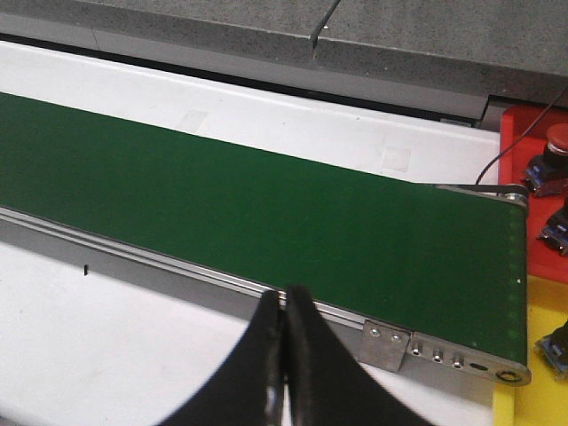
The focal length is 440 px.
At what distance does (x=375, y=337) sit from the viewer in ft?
1.086

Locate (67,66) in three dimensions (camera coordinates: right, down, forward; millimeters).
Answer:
(-335, -214, 689)

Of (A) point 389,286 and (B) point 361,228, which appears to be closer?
(A) point 389,286

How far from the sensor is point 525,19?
1.834 feet

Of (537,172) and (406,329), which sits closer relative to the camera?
(406,329)

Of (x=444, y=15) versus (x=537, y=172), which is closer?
(x=537, y=172)

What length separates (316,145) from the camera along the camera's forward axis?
559mm

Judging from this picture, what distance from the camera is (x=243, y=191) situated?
0.412 metres

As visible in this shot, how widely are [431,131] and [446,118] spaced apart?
0.036 m

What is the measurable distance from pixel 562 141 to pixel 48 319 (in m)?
0.523

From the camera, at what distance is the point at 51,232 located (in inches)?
15.76

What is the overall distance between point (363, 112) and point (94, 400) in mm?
458

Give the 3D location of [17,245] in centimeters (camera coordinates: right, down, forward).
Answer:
(-28.0, 4.5, 46.8)

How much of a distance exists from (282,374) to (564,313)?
405mm

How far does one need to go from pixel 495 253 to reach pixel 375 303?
4.42 inches

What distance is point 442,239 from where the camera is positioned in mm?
370

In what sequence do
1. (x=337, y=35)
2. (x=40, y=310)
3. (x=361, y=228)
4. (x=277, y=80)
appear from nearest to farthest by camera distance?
(x=361, y=228), (x=40, y=310), (x=337, y=35), (x=277, y=80)

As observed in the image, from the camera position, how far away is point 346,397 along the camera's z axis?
2.61 inches

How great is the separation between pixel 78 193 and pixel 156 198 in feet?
0.247

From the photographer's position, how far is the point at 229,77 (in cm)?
65.2

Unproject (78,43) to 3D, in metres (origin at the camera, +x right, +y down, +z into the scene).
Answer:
(-0.325, -0.254, 0.706)

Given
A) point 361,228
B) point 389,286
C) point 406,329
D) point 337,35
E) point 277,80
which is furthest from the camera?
point 277,80

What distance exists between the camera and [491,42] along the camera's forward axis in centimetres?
52.5
